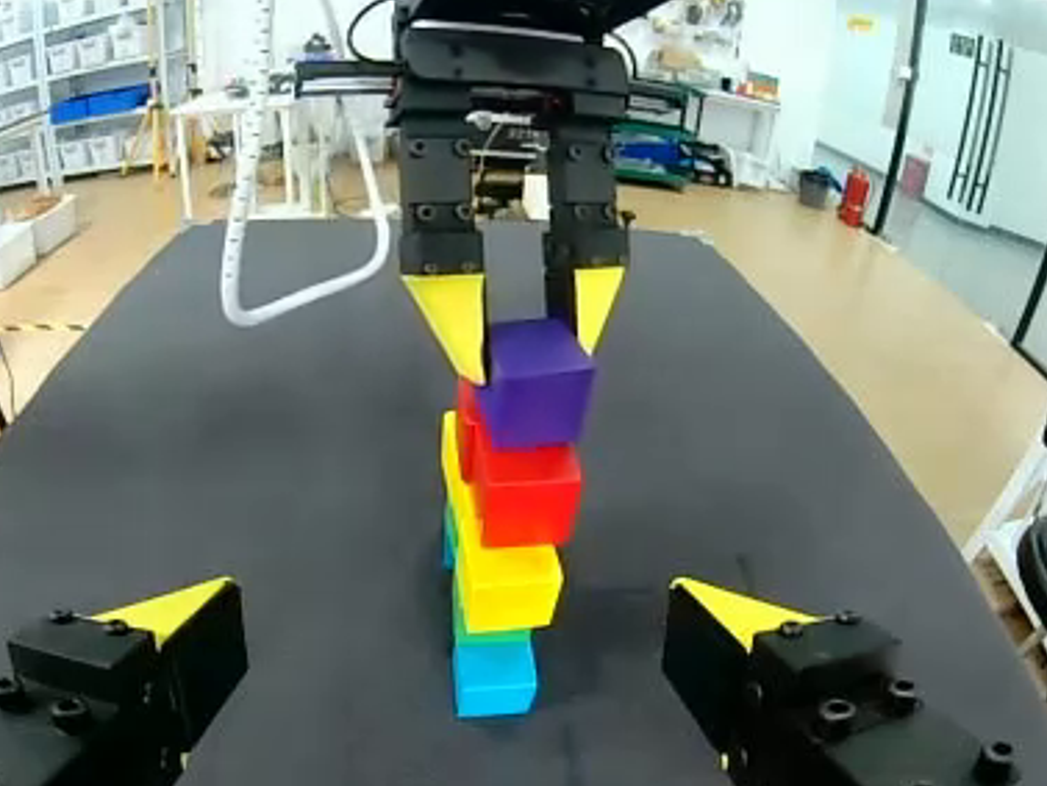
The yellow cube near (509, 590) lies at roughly 18.3 centimetres from the camera.
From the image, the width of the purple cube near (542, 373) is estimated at 3.2 centimetres.
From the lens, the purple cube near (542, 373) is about 17.6 centimetres away.
